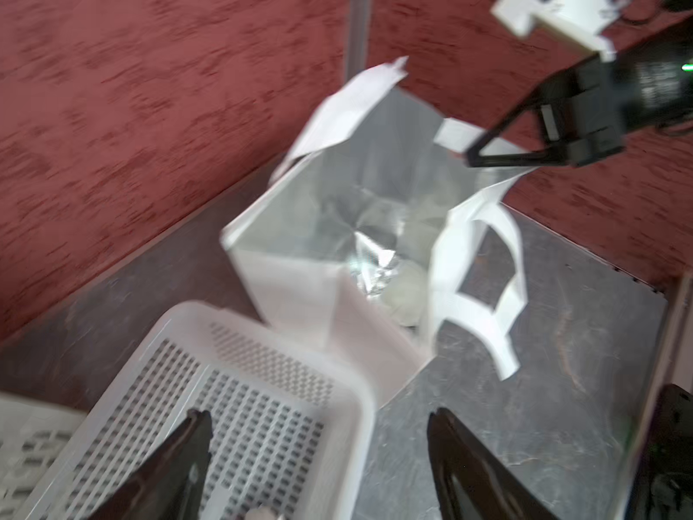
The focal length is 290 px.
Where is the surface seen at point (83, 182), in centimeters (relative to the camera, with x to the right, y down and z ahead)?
(-38.5, -10.6, 38.9)

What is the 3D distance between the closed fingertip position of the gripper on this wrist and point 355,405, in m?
0.243

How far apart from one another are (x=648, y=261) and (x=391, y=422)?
55.2 centimetres

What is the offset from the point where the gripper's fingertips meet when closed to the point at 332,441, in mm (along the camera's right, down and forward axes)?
(-10, 159, 266)

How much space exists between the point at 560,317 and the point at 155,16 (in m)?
0.708

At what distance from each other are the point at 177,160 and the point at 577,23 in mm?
536

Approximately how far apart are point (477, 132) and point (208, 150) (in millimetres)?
460

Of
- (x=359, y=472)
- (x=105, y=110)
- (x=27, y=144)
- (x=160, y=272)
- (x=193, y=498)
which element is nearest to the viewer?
(x=193, y=498)

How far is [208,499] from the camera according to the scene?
12.87 inches

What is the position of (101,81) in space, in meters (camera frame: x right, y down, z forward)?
(-0.318, -0.216, 0.346)

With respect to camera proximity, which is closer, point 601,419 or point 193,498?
point 193,498

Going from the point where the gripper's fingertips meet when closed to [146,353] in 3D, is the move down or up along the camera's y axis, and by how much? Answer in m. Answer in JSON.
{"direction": "down", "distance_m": 0.049}

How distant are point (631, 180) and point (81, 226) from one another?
0.888 m

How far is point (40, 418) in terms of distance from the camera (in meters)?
0.287

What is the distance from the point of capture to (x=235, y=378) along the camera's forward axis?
15.65 inches

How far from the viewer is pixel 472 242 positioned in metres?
0.295

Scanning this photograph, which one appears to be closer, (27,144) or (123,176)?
(27,144)

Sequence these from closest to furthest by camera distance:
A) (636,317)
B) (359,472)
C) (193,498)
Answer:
(193,498), (359,472), (636,317)

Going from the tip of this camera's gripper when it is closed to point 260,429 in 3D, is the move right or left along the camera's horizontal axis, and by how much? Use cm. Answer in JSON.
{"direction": "left", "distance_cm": 10.3}

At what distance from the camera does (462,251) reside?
0.916 feet

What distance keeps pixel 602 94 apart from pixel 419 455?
379 millimetres

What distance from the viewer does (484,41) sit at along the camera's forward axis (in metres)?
0.530

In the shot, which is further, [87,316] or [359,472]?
[87,316]

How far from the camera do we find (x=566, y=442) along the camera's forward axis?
0.399 m

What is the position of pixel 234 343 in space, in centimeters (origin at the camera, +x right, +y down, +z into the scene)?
(-14.2, 9.7, 35.2)

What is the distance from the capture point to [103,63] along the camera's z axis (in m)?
0.339

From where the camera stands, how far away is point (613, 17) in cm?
23.6
